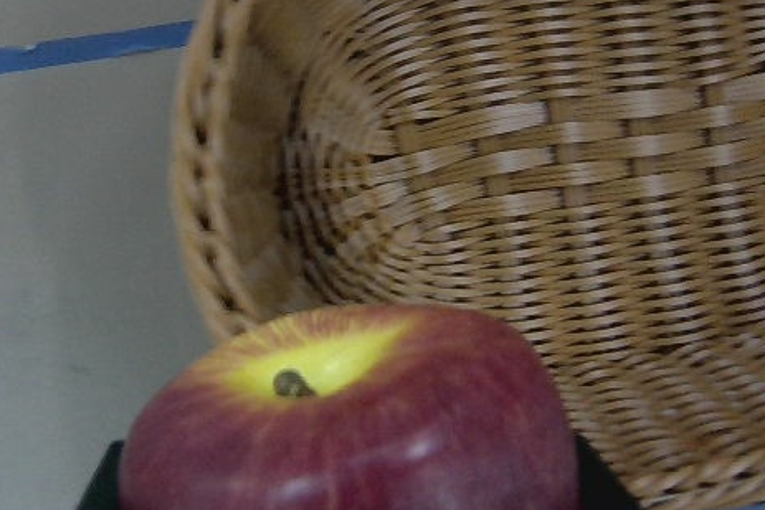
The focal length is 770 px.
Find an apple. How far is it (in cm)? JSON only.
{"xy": [346, 444], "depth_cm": 11.9}
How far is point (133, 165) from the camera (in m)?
0.300
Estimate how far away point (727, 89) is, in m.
0.319
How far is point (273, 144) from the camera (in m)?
0.295
